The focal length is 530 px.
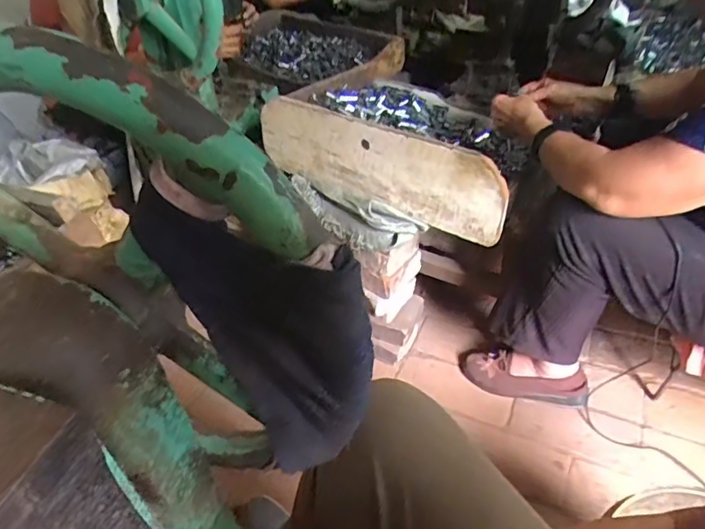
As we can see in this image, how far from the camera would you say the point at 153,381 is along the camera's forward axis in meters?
0.323

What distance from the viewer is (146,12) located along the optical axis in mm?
826

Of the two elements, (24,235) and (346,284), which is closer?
(346,284)

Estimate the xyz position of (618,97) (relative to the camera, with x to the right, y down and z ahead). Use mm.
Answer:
(510, -320, 1014)

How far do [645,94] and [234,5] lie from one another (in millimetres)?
782

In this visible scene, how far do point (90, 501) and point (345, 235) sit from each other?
0.730 m

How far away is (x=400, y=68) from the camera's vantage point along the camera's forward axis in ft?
3.877

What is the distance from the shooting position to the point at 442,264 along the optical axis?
1.087 meters

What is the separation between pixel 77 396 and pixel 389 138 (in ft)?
2.109

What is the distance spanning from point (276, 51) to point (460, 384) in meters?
0.828

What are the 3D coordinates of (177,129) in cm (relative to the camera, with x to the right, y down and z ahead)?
(-7.8, -6.0, 23.6)

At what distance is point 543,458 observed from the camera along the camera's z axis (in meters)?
0.974

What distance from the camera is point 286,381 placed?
0.318 meters

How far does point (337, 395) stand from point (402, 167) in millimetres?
591

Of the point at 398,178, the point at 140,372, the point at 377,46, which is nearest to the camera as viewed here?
the point at 140,372

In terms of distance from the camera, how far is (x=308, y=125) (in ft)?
2.957

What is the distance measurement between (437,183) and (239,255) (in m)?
0.617

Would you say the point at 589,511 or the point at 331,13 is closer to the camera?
the point at 589,511

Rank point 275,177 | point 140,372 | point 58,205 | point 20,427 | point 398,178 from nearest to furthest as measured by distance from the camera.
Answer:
point 20,427, point 275,177, point 140,372, point 58,205, point 398,178

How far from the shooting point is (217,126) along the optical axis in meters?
0.241

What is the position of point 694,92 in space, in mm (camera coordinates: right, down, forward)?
(717, -360, 1108)

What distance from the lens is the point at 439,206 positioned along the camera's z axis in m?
0.864

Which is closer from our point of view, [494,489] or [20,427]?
[20,427]
